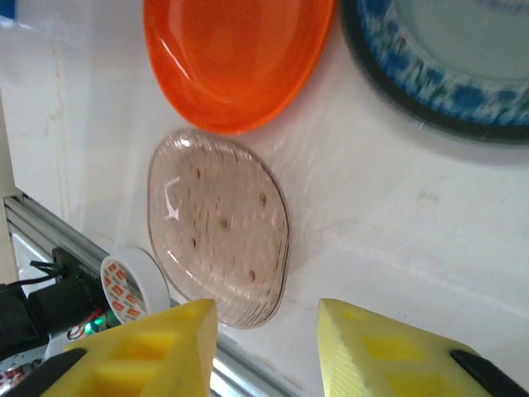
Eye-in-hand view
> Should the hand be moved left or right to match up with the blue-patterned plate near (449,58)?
Right
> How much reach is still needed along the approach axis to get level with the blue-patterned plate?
3.4 in
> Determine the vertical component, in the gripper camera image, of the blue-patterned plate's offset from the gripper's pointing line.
Up 2.5 in
